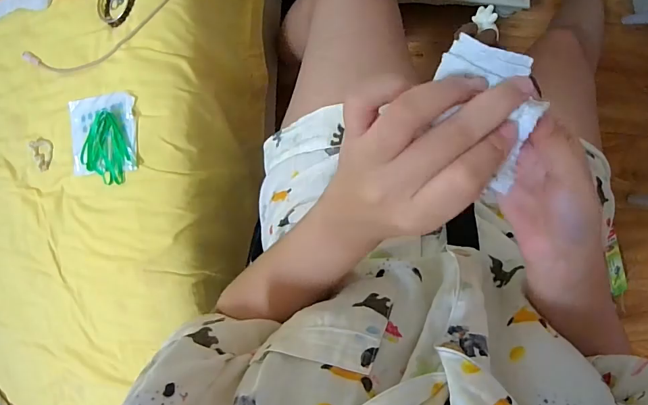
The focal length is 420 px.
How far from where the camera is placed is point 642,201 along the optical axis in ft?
2.64

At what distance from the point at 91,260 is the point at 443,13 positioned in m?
0.91

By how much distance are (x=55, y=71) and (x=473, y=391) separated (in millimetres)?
700

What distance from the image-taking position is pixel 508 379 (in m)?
0.24

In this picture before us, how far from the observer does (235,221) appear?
2.132ft

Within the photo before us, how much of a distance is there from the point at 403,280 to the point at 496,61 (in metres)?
0.19

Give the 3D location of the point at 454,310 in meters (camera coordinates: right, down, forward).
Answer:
(0.087, 0.074, 0.265)

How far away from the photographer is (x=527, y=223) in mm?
251

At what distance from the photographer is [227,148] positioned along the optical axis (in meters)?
0.63

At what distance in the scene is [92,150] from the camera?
1.753 ft

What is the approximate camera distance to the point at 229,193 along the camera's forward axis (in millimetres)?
636

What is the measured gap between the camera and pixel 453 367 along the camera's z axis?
217mm

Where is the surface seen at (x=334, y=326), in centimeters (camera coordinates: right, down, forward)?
(0.6, 8.5, 27.6)

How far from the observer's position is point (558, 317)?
26.7cm

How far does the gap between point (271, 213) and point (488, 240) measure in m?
0.25

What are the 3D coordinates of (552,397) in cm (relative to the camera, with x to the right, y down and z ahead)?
(13.8, 12.4, 20.9)

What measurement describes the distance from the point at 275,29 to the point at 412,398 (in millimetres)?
738

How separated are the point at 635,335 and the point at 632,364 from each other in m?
0.84
